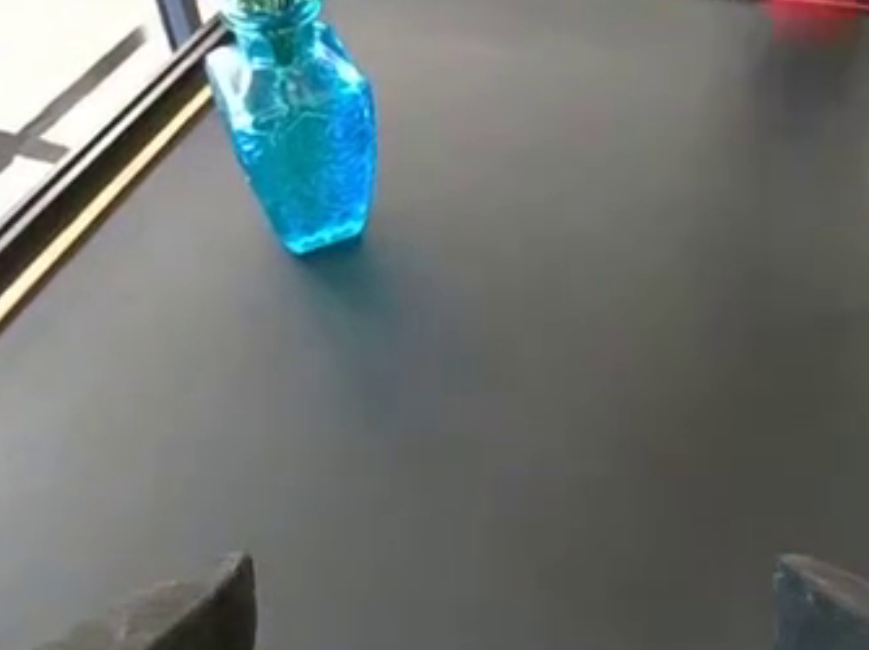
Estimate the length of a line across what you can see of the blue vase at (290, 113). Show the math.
True size ≈ 6.9 cm
Edges: (232, 137), (367, 83)
Apparent size = √((367 − 232)² + (137 − 83)²) = 145 px
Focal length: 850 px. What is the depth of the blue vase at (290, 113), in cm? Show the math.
Distance = focal length × true size ÷ apparent size = 850 × 6.9 ÷ 145 = 40.4 cm
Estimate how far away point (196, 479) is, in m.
0.379
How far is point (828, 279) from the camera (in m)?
0.426
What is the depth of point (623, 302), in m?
0.425
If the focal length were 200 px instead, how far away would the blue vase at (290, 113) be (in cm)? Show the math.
Distance = focal length × true size ÷ apparent size = 200 × 6.9 ÷ 145 = 9.5 cm
